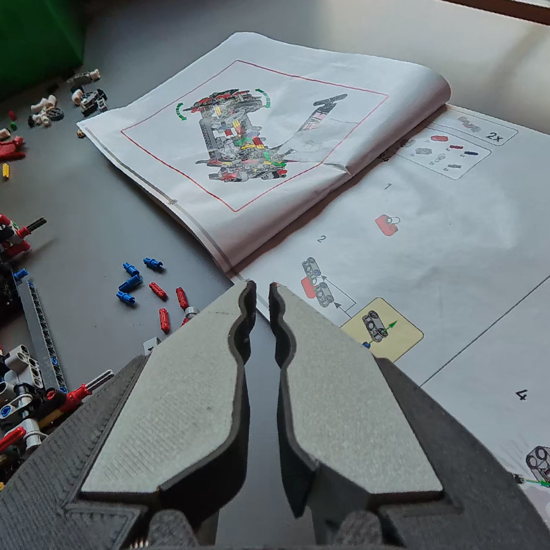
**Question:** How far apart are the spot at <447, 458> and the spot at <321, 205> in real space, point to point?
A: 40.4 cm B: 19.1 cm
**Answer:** B

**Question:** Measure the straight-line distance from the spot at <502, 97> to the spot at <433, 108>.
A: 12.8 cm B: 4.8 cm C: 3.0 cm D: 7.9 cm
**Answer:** B

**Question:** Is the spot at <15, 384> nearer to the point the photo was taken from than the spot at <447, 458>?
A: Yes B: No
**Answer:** B

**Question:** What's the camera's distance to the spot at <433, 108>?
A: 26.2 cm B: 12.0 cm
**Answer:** A

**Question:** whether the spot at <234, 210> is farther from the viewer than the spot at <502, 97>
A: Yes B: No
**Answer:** B

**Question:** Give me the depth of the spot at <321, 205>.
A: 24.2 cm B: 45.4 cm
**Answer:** A

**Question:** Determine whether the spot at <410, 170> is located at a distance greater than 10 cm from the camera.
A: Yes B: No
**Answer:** A

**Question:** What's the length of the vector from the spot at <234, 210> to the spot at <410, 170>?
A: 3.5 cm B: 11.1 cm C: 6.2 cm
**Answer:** B

